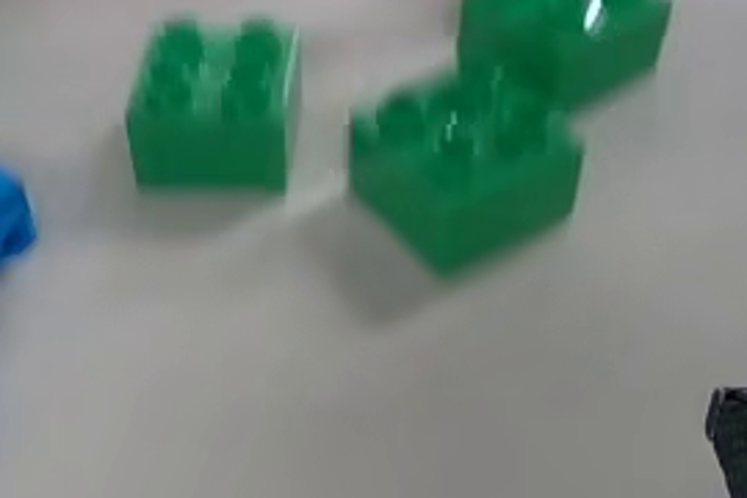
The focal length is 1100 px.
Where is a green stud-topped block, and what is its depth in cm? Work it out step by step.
Position in the image: (214, 103)
Edge pixels: (131, 102), (297, 105)
Size in the image = √((297 - 131)² + (105 - 102)²) = 166 px
Physical size ≈ 3.3 cm
Depth = focal length · physical size / size in the image = 1100 · 3.3 / 166 = 21.9 cm
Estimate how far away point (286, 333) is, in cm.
19.7
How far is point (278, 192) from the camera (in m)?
0.22
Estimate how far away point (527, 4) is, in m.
0.23
